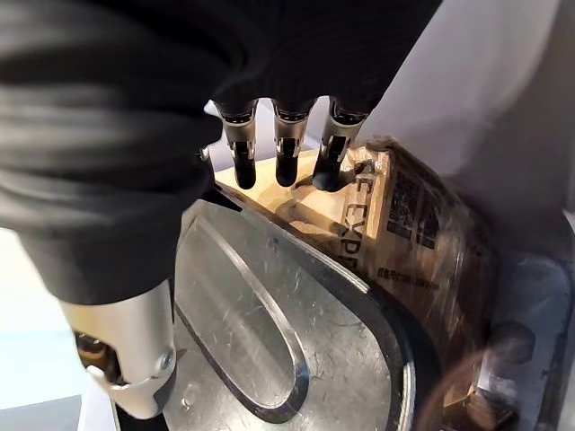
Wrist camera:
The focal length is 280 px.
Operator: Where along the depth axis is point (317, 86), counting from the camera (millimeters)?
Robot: It's about 79 mm away.
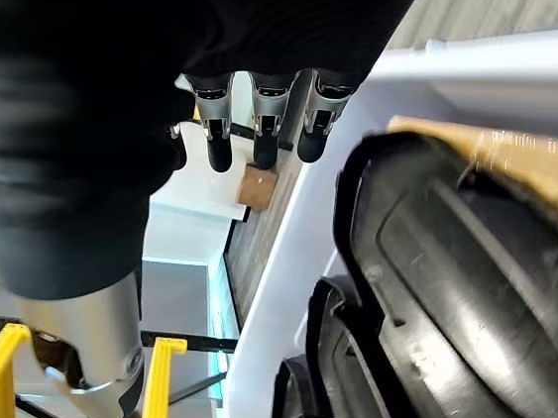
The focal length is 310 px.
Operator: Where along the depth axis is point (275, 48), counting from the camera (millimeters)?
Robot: It's about 72 mm away.
